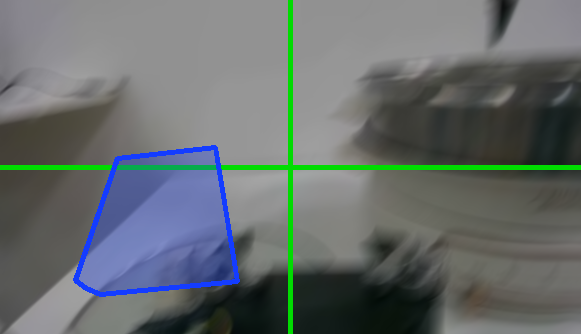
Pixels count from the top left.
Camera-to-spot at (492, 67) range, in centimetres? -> 41.9 cm
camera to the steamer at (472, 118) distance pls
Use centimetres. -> 23.2 cm
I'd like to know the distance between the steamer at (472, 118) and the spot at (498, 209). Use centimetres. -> 8.0 cm
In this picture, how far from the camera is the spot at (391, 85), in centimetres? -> 28.5 cm
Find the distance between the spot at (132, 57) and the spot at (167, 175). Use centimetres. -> 29.1 cm
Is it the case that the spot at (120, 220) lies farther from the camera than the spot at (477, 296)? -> yes
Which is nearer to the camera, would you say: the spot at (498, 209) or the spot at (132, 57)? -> the spot at (498, 209)
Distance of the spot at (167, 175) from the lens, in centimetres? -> 77.9 cm
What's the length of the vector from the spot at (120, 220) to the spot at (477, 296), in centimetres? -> 86.4 cm
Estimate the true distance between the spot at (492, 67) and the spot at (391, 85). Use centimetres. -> 24.0 cm
